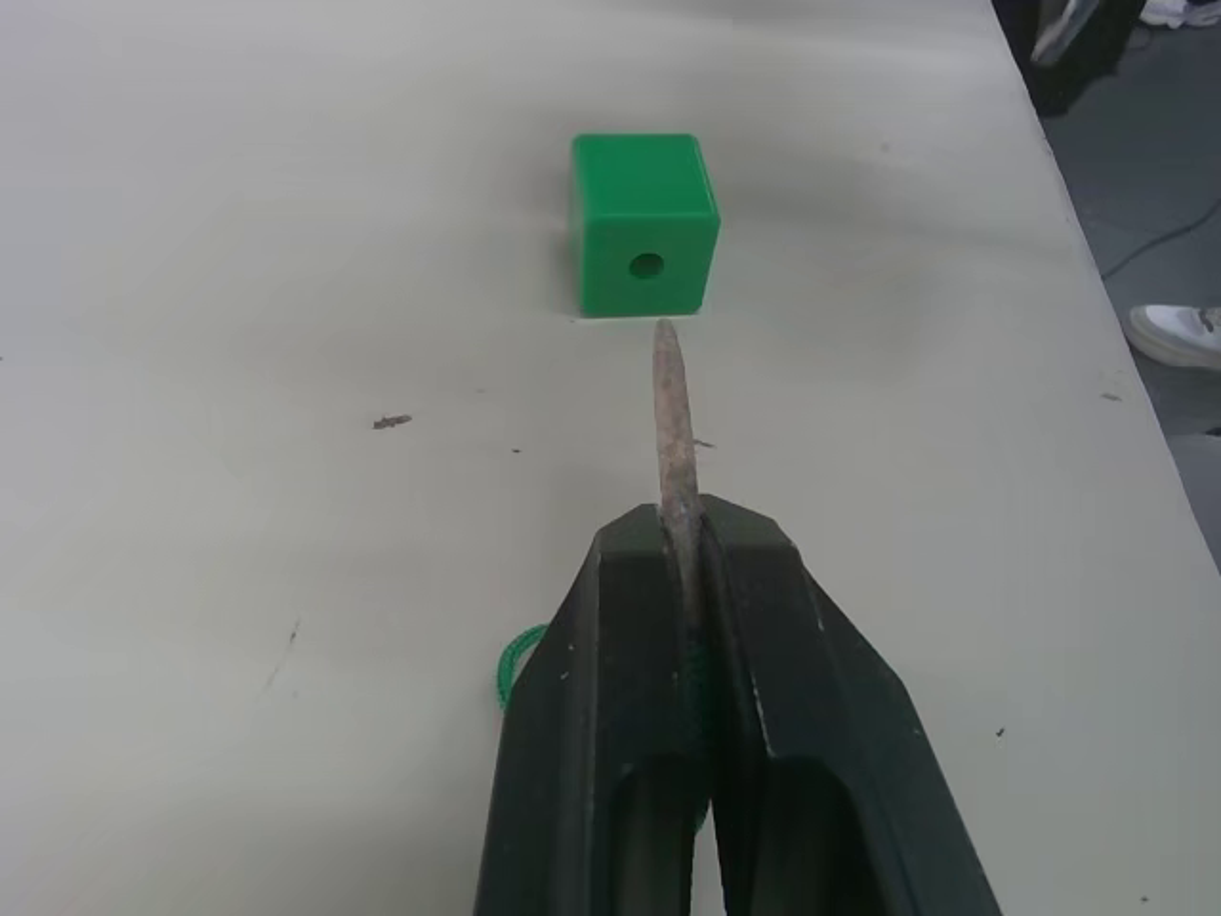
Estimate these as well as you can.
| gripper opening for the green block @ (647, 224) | 28 millimetres |
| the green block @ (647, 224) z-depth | 151 millimetres |
